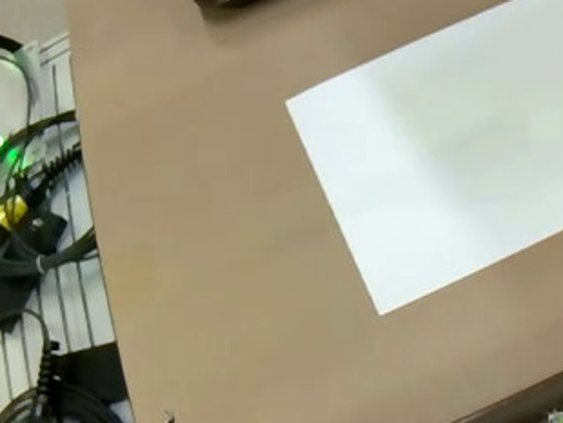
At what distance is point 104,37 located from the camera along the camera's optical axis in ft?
2.209

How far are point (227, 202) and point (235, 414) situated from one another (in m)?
0.169

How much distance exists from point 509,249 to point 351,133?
0.519ft

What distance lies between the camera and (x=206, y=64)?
602 millimetres

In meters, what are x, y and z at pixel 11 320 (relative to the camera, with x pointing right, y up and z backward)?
(-0.318, -0.123, -0.718)

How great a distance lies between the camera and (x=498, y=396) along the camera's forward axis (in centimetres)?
38.6

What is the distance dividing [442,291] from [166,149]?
0.896 feet

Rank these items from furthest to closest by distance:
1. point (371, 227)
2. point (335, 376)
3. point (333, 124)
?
1. point (333, 124)
2. point (371, 227)
3. point (335, 376)

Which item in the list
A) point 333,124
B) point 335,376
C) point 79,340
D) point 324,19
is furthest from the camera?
point 79,340

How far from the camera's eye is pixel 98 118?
616mm

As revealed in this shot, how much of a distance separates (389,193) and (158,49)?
0.968ft

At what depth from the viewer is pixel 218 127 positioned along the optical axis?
22.06 inches

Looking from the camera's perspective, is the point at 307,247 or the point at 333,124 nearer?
the point at 307,247

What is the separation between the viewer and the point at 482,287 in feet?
1.386

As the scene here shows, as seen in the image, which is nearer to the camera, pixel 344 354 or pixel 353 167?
pixel 344 354

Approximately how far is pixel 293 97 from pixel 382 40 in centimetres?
9.1

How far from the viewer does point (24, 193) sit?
30.58 inches

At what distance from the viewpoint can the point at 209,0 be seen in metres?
0.609

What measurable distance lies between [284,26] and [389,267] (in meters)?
0.266

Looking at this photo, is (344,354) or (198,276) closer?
(344,354)

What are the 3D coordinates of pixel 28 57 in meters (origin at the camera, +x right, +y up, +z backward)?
(-0.376, 0.227, -0.902)

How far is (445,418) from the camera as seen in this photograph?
0.391 metres

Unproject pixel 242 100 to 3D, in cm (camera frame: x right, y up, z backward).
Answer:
(-3.5, 9.6, -56.6)
